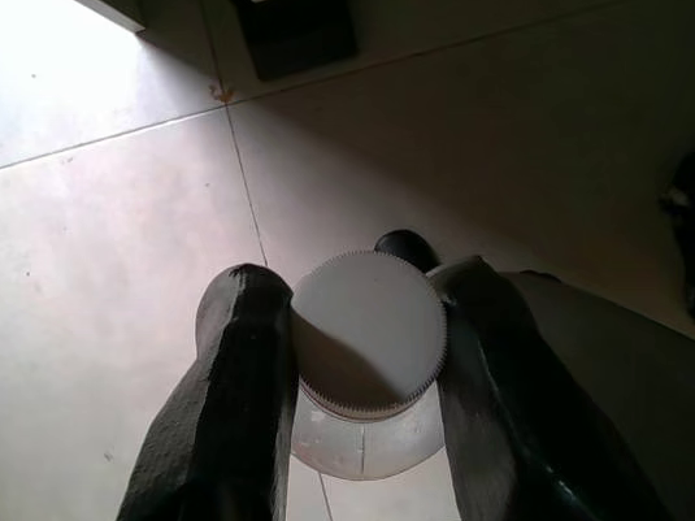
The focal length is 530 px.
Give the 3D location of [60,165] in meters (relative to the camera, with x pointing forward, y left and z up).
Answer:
(0.646, 0.360, 0.119)

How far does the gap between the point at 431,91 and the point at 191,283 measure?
0.367 meters

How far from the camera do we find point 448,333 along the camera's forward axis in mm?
87

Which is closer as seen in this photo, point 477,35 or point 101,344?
point 477,35

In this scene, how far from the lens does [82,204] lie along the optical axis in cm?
65.2

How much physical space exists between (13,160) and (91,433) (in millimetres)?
376

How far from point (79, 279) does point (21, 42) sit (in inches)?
11.66

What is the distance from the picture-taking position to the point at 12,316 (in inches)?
26.95

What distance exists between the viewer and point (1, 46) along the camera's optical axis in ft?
2.053

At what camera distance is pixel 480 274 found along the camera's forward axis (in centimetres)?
9.4

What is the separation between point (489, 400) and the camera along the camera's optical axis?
67 mm

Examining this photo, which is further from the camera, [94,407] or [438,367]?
[94,407]

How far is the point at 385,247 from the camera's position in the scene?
0.615 meters

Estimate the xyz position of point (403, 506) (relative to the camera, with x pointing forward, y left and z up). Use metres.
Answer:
(0.684, -0.073, -0.323)

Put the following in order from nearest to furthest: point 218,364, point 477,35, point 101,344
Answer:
point 218,364
point 477,35
point 101,344

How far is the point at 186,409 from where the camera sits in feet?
0.204

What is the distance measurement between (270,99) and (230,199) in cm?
12.7

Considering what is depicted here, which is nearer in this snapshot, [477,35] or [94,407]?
[477,35]

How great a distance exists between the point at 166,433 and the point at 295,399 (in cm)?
2.9

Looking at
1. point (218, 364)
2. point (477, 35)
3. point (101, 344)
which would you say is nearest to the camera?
point (218, 364)

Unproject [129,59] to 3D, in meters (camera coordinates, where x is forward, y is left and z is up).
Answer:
(0.616, 0.258, 0.238)

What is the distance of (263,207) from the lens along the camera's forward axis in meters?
0.633

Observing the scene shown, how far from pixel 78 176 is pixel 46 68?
132mm
